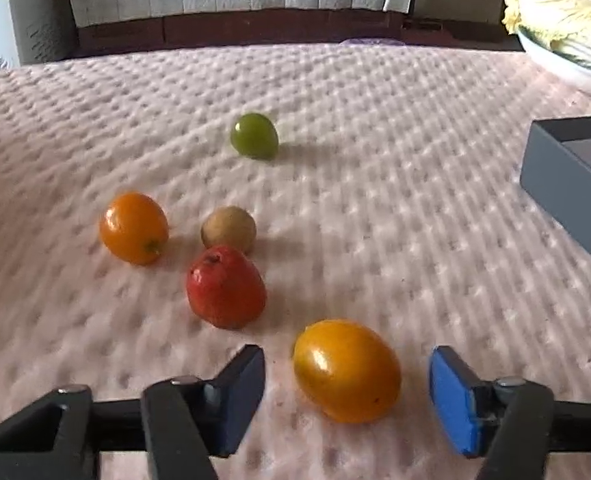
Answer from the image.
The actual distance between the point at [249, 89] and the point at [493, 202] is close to 21 cm.
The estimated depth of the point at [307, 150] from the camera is 31 cm.
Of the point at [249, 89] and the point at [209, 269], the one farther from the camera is the point at [249, 89].
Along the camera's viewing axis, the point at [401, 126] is 34 cm out.
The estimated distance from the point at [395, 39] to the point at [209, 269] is 168 cm.
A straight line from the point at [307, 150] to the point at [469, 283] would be 14 cm long.
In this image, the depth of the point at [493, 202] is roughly 27 cm.
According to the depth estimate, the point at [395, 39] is 167 cm from the camera.
